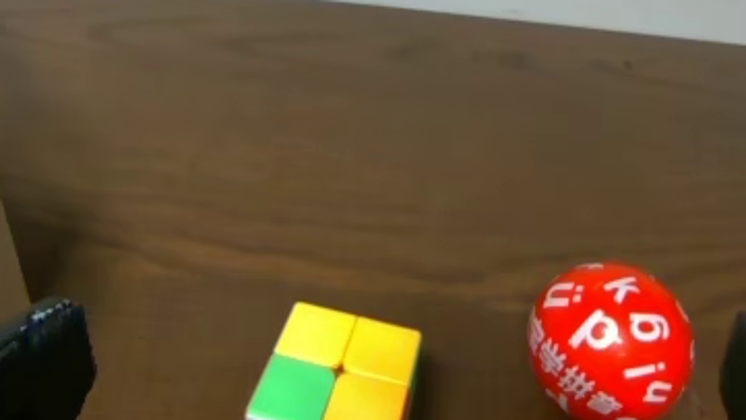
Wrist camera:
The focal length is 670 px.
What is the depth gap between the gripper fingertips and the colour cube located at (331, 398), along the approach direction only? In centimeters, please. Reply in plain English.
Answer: The forward offset of the colour cube located at (331, 398) from the gripper's fingertips along the approach axis is 8.7 cm.
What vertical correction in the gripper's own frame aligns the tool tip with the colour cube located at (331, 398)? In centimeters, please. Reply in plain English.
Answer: In the gripper frame, the vertical correction needed to align with the colour cube located at (331, 398) is 10.3 cm down.
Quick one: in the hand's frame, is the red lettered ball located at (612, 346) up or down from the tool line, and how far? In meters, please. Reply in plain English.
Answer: The TCP, moving up or down in the gripper's frame to center on the red lettered ball located at (612, 346), needs to go 0.105 m down.
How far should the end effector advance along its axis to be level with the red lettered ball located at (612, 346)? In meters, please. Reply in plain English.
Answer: To be level with the red lettered ball located at (612, 346), the gripper must still advance 0.113 m.
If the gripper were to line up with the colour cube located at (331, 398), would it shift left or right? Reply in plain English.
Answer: Horizontally, the colour cube located at (331, 398) is offset from the gripper to the left.
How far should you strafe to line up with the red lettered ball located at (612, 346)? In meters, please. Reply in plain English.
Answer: The left/right gap between the gripper fingers and the red lettered ball located at (612, 346) measures 0.077 m right.
